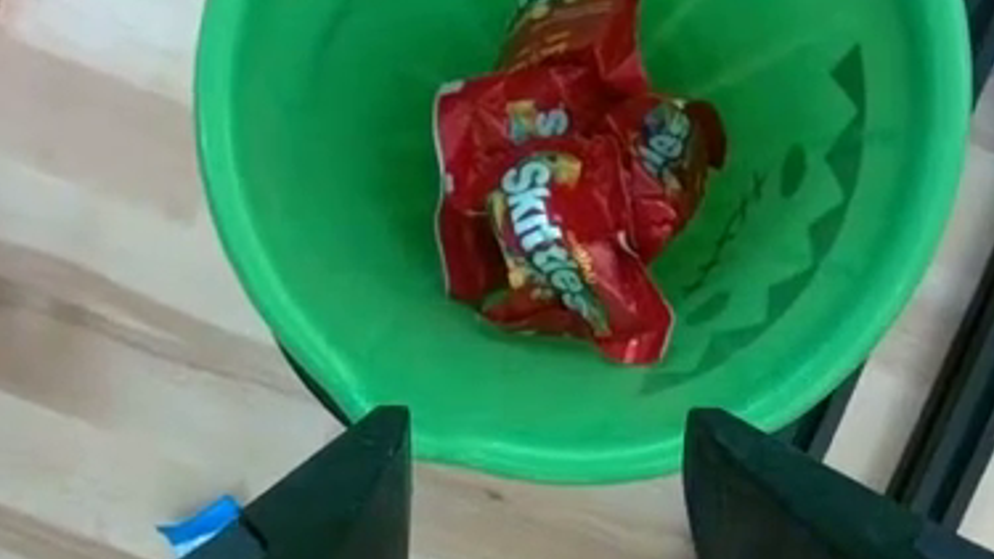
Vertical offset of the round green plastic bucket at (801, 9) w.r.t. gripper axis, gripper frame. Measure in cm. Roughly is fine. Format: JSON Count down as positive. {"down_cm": -5}
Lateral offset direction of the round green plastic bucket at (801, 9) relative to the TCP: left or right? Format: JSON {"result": "right"}
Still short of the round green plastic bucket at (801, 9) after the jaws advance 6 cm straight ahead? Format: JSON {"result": true}
